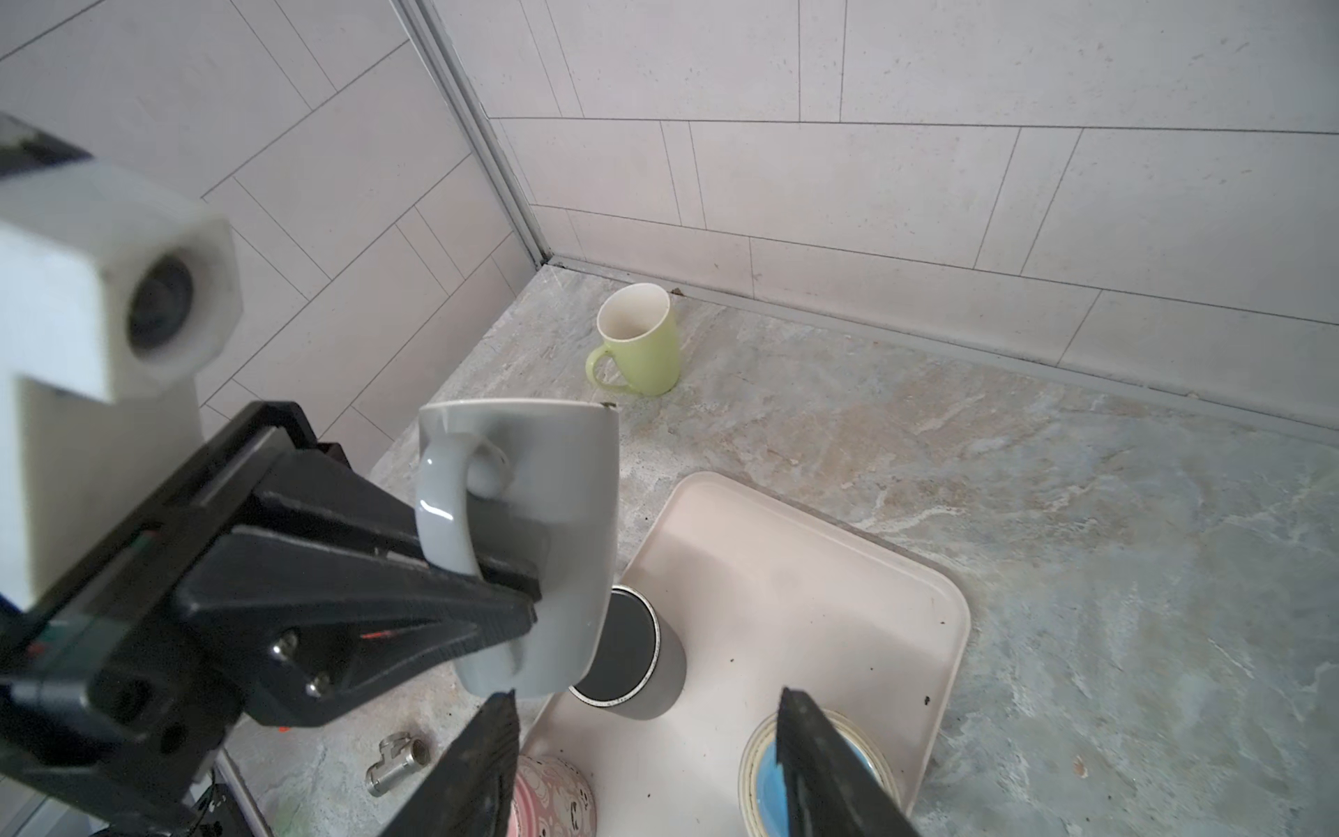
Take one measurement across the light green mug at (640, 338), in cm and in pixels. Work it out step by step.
Real size: about 8.9 cm
Edge pixels: (600, 333), (678, 343)
Size in the image = sqrt((678 - 600)^2 + (343 - 333)^2) = 79 px
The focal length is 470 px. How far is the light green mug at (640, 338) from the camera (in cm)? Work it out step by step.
Depth = focal length * real size / size in the image = 470 * 8.9 / 79 = 52.9 cm
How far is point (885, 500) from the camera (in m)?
0.44
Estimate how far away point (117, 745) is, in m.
0.10
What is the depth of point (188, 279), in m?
0.09
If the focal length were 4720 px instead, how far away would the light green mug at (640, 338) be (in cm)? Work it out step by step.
Depth = focal length * real size / size in the image = 4720 * 8.9 / 79 = 531.7 cm
